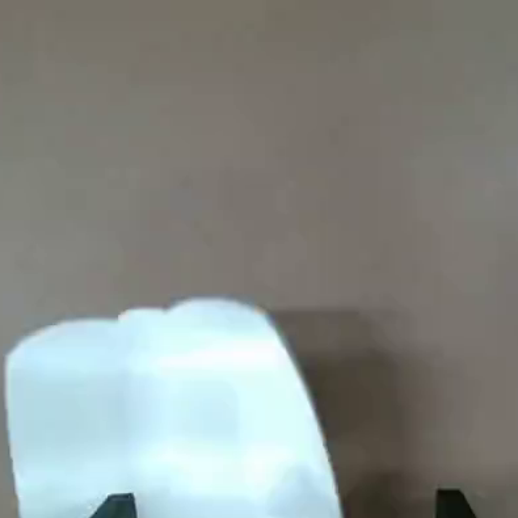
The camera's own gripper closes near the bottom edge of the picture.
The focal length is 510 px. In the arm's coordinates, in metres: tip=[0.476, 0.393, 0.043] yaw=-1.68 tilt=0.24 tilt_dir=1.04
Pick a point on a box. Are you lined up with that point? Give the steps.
Box: pixel (181, 433)
Where the gripper would land: (291, 494)
Gap right in the picture: about -0.029 m
Gap up in the picture: about 0.021 m
Picture right, in the arm's axes = (cos(yaw), sin(yaw)) = (cos(-1.68), sin(-1.68)) = (-0.109, -0.994)
Picture up, in the arm's axes = (-sin(yaw), cos(yaw)) = (0.994, -0.109)
Move = gap right * picture right + gap up * picture up = -0.029 * (-0.109, -0.994) + 0.021 * (0.994, -0.109) = (0.024, 0.027) m
New position = tip + move = (0.476, 0.393) + (0.024, 0.027) = (0.500, 0.420) m
Length of the move = sqrt(0.024^2 + 0.027^2) = 0.036 m
Lined up (within 0.02 m)? 0.036 >= 0.02, so no
